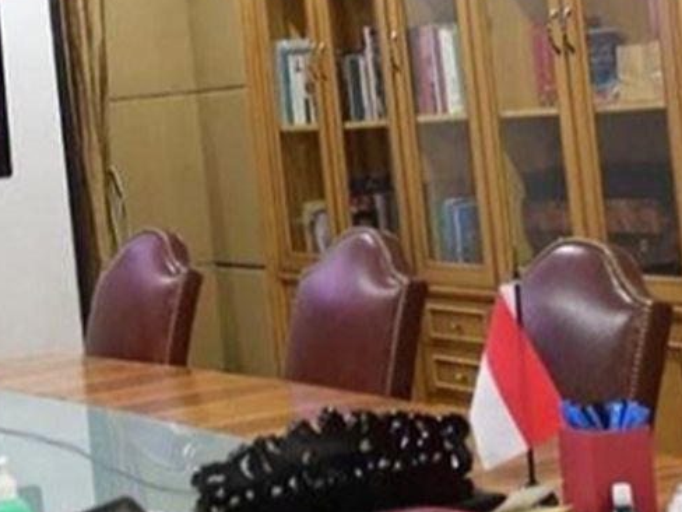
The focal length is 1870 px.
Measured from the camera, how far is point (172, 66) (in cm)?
637

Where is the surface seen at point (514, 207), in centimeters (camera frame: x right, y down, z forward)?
(46, -13, 489)

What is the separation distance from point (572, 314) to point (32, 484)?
0.85 m

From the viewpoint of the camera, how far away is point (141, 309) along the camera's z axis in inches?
168

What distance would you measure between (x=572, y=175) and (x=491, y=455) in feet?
8.05

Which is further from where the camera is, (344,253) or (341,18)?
(341,18)

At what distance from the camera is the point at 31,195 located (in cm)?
609

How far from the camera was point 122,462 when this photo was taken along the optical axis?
2870 millimetres

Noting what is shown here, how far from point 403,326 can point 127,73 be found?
3113 mm

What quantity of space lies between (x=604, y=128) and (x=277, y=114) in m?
1.63

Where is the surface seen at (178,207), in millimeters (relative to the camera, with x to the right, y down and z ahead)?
(-554, -165, 6377)

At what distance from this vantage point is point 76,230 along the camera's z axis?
6.18 meters

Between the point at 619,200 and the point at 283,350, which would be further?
the point at 283,350

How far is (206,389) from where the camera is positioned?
3529 mm

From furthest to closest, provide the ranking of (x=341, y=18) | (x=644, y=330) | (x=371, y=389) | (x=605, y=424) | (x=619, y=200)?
1. (x=341, y=18)
2. (x=619, y=200)
3. (x=371, y=389)
4. (x=644, y=330)
5. (x=605, y=424)

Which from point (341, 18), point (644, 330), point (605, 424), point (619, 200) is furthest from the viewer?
point (341, 18)

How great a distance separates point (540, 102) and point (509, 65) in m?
0.15

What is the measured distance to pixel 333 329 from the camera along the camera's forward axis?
11.7ft

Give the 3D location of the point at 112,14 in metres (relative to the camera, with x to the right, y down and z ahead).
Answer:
(-0.77, -0.81, 6.28)

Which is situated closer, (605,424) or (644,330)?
(605,424)

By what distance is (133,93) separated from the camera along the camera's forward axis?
6309mm

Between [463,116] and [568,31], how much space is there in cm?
58

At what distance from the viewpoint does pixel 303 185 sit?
5882 mm
